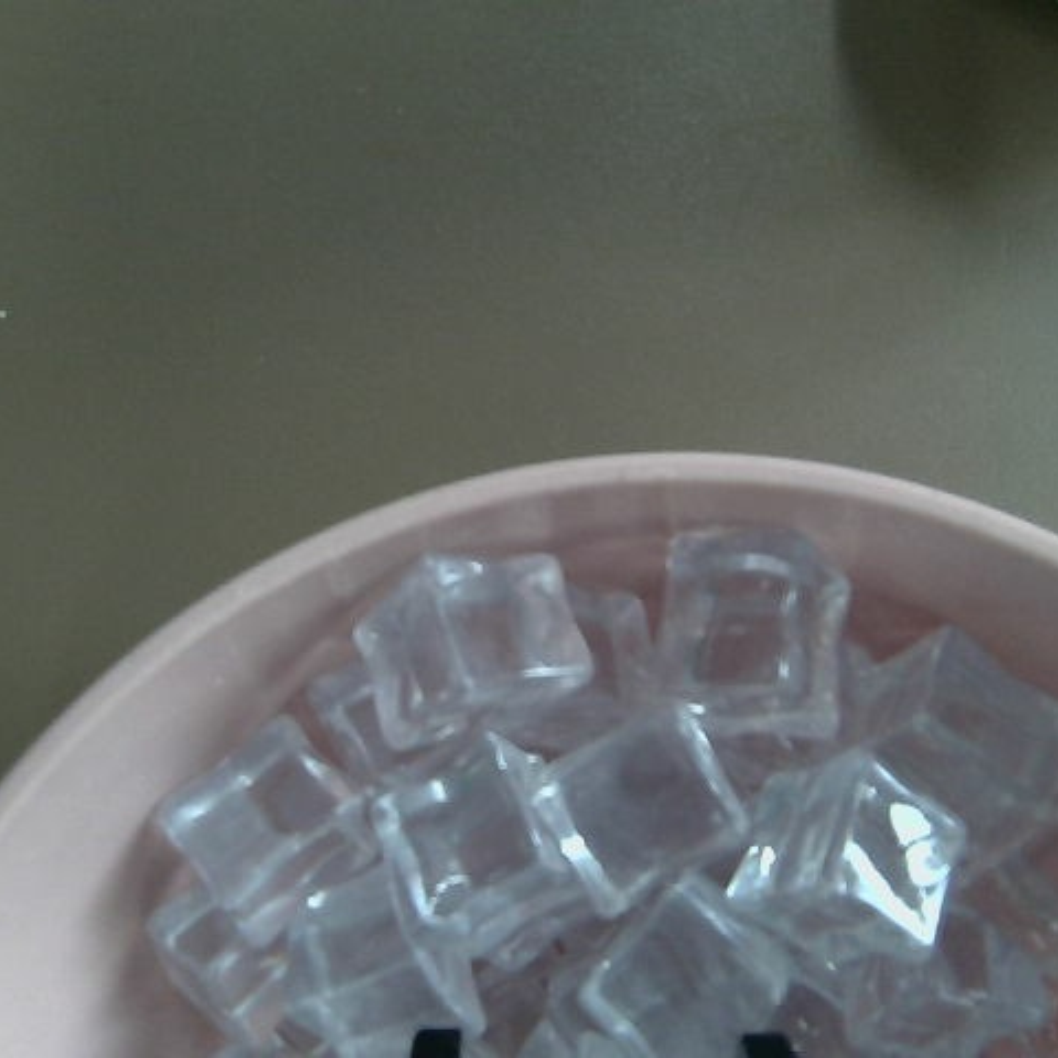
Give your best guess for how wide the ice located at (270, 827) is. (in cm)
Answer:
Approx. 2.5 centimetres
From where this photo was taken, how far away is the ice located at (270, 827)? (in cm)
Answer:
Approx. 15.0 centimetres
